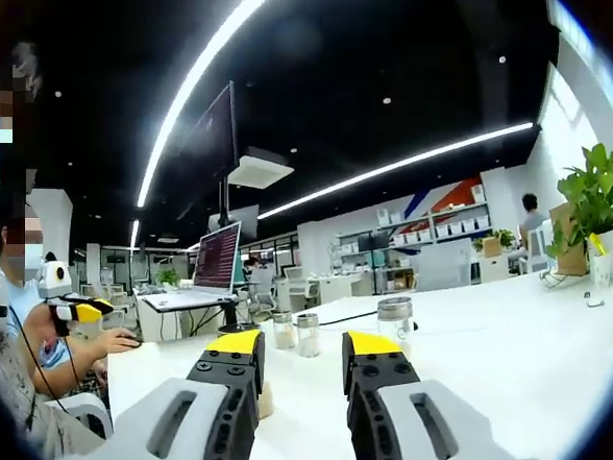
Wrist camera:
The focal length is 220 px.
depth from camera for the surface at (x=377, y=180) about 183.9 in
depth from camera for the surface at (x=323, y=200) about 206.9 in
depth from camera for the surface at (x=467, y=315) about 17.4 in
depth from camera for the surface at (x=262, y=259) about 219.9 in
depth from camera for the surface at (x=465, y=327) about 14.7 in
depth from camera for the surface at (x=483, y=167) about 144.7 in
